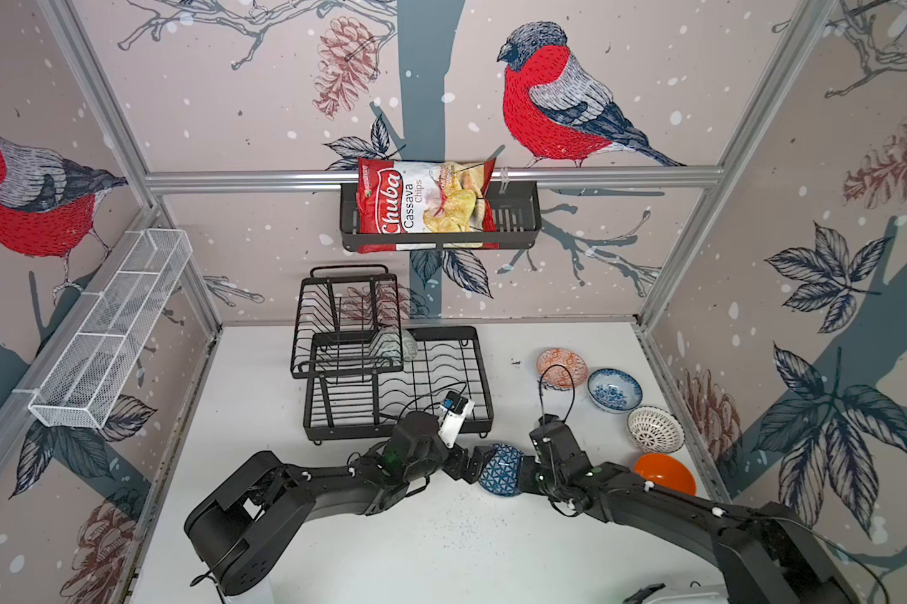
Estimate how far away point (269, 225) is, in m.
1.077
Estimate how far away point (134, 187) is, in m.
0.946
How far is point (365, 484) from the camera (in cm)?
62.5
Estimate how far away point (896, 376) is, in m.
0.629
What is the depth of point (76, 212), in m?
0.799
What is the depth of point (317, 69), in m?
0.841
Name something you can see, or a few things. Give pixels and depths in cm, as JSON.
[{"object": "red cassava chips bag", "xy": [395, 197], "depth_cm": 90.9}, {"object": "blue floral ceramic bowl", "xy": [614, 388], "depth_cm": 107.7}]
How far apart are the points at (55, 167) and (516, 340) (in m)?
1.032
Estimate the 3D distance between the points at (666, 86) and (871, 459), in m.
0.718
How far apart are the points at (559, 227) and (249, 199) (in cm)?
73.0
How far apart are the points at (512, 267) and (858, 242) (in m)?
0.645
